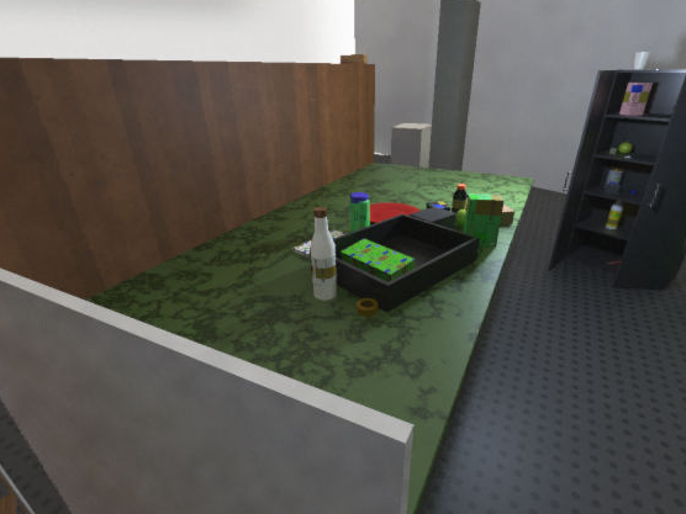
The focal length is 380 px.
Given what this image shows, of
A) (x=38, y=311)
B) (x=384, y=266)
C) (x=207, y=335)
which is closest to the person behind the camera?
(x=38, y=311)

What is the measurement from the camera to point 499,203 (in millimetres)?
1155

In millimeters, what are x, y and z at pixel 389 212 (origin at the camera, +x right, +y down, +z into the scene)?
(189, -179, 1535)

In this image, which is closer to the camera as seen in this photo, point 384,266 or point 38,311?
point 38,311

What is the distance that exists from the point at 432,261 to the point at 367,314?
0.23 metres

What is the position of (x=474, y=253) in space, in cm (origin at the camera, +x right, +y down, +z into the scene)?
(39.2, -1.1, 111.3)

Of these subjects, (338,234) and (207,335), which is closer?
(207,335)

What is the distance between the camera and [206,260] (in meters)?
1.19

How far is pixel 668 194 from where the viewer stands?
6.324ft

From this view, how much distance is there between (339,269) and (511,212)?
29.83 inches

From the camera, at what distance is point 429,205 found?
1.52 meters

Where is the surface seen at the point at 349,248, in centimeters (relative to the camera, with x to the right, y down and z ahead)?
(2.2, -2.5, 113.2)

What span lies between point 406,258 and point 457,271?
6.31 inches

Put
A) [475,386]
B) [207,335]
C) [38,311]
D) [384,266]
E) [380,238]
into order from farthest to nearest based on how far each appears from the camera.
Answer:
[475,386], [380,238], [384,266], [207,335], [38,311]

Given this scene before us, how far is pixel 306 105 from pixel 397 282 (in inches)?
43.40

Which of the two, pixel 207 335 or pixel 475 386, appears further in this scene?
pixel 475 386

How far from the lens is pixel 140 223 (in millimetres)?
1104

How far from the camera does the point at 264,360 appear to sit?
30.23 inches

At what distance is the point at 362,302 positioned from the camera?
36.15 inches

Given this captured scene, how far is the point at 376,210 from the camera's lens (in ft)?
5.12

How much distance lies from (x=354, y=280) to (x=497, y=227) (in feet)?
1.76

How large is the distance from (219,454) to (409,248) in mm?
880

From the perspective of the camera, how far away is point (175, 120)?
1145 millimetres
